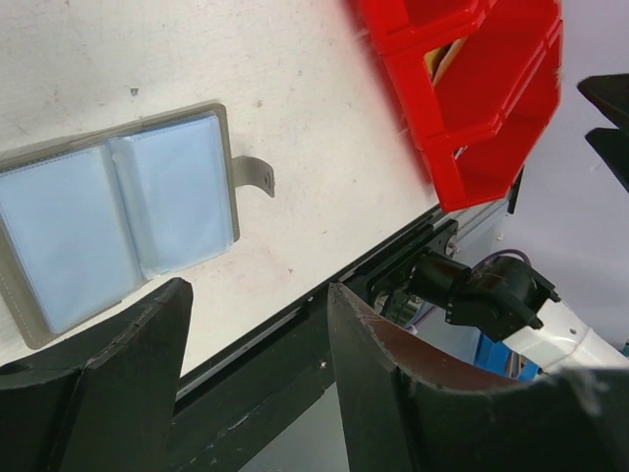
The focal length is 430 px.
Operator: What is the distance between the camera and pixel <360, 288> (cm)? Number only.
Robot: 49.5
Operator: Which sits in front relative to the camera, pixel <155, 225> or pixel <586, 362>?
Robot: pixel <155, 225>
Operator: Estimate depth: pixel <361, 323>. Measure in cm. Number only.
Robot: 10.3
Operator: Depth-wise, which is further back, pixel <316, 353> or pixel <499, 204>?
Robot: pixel <499, 204>
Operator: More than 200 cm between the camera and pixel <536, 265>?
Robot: no
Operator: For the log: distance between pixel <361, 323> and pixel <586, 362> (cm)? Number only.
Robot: 45.6
